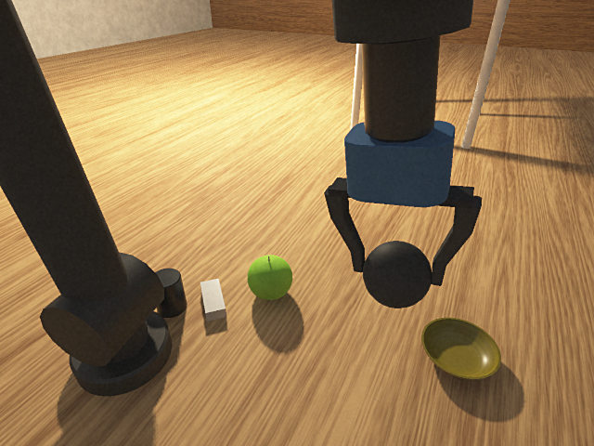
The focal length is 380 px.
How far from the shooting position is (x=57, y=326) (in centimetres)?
45.9

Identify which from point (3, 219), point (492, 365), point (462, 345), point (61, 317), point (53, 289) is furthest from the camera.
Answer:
point (3, 219)

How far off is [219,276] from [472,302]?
0.450m

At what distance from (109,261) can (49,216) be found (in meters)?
0.086

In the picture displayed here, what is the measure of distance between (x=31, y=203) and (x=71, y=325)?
156 millimetres

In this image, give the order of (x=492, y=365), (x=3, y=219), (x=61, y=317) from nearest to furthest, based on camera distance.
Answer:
(x=61, y=317)
(x=492, y=365)
(x=3, y=219)

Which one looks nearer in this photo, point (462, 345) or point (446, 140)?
point (446, 140)

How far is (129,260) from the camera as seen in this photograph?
50.8 centimetres

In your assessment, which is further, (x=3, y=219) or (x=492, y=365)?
(x=3, y=219)

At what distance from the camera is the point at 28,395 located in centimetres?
50.7

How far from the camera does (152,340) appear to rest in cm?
53.9

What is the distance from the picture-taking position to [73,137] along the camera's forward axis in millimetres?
1305

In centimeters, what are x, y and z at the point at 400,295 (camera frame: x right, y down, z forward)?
(8.1, 5.6, 29.8)

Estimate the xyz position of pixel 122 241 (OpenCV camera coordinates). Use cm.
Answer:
(-36.8, 3.8, 79.8)

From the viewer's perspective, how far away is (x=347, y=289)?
676 mm

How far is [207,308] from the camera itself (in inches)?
24.06

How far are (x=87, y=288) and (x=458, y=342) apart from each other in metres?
0.516

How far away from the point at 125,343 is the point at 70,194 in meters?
0.215

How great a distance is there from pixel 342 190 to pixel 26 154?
0.988 feet

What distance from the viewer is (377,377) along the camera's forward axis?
0.529m

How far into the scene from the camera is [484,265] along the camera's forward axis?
732 millimetres

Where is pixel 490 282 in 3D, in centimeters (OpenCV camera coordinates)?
(35.3, 10.8, 69.3)

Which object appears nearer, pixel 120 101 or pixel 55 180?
pixel 55 180
